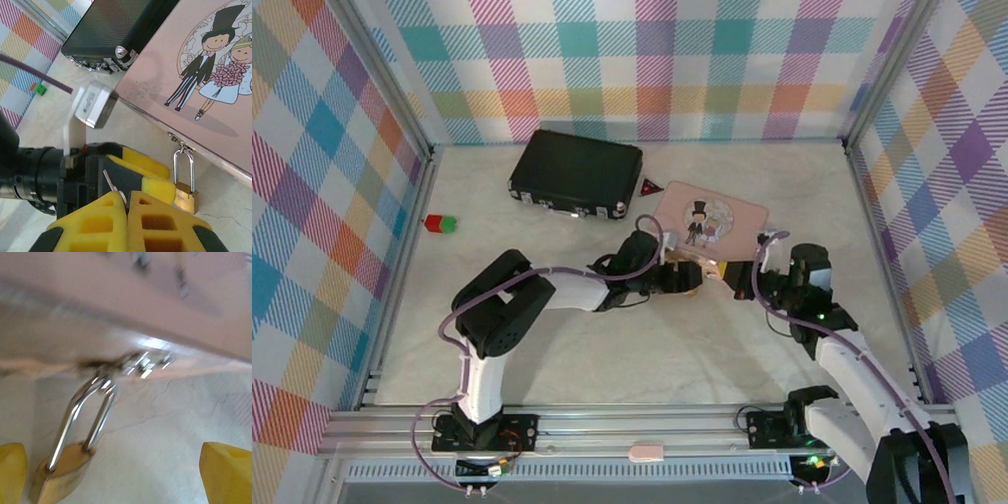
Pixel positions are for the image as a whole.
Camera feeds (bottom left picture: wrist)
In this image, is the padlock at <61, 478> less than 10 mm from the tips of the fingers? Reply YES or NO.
NO.
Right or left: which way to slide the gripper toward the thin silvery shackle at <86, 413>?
Left.
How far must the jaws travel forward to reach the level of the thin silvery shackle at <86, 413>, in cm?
5.5 cm.
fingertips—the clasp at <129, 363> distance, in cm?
4.1 cm.
